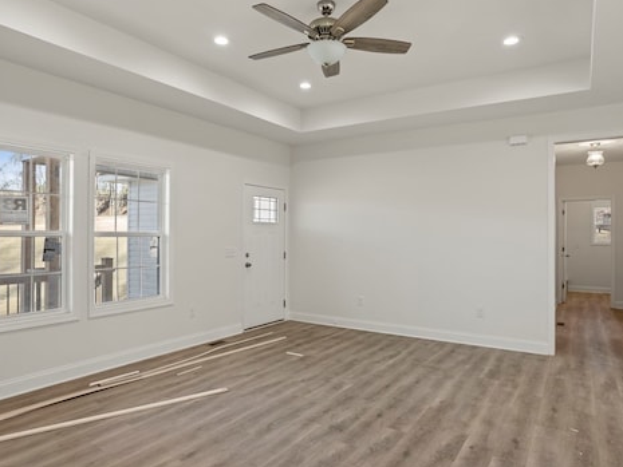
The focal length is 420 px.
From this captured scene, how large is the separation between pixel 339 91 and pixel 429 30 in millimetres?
1799

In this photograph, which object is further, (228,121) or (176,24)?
(228,121)

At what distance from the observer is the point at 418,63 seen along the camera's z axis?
4.51 meters

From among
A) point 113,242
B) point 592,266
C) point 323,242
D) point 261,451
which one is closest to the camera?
point 261,451

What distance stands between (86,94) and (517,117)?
195 inches

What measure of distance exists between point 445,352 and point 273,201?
3443 mm

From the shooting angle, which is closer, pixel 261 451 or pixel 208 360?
pixel 261 451

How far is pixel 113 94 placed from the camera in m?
4.47

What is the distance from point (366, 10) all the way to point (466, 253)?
3.68 m

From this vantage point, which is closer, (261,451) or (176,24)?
(261,451)

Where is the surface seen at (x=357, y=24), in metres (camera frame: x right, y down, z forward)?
(0.33, -1.51, 3.01)

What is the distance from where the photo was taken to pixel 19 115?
12.2ft

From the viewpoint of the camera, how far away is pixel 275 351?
509 cm

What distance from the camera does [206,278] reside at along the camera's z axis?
18.1 ft

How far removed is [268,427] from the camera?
307 centimetres

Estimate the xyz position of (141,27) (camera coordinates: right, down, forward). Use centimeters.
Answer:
(-154, -186, 377)

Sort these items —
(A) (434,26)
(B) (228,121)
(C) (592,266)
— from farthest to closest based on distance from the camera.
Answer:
(C) (592,266)
(B) (228,121)
(A) (434,26)

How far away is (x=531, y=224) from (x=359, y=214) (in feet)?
7.70

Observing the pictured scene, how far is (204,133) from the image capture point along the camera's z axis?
5515 millimetres

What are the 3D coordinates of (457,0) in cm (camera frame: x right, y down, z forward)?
(115, -184, 330)

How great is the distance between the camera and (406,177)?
19.8ft

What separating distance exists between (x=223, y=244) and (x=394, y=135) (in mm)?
2929

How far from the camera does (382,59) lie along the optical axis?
440cm
